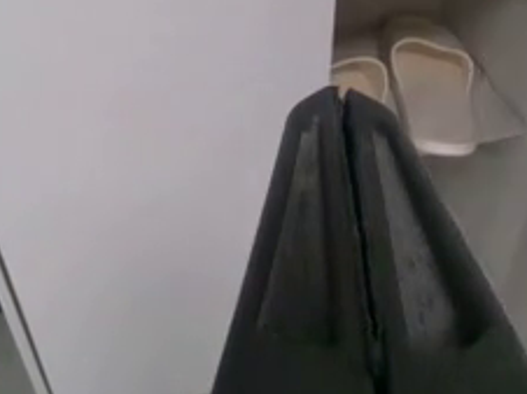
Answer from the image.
Q: I'm curious how wide the white slipper near x=430, y=64 is. Use inches.
A: 3.2 inches
Q: please estimate depth for the white slipper near x=430, y=64
Use inches.
A: 30.7 inches
